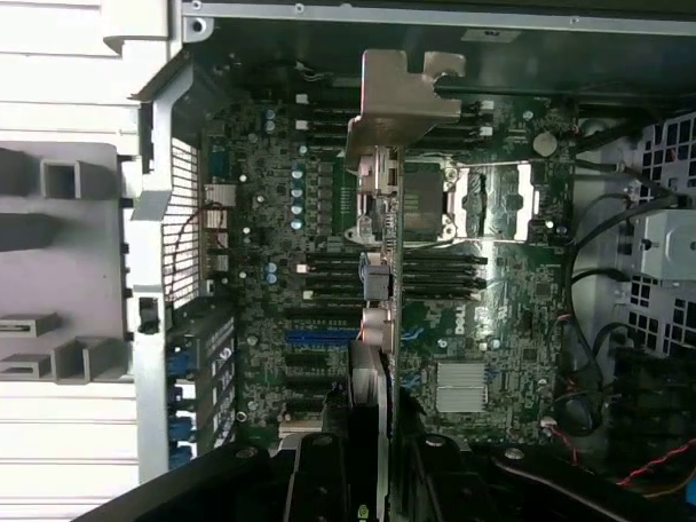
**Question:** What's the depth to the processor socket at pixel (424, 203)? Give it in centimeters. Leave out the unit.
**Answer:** 37.8

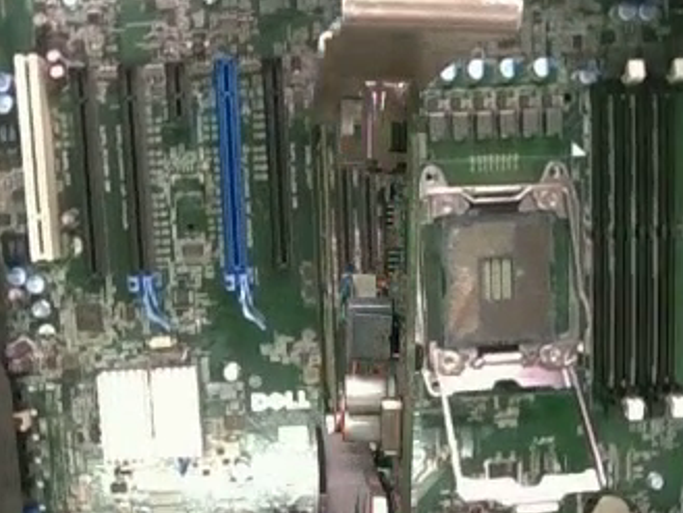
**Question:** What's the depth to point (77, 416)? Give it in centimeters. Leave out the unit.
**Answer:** 36.2

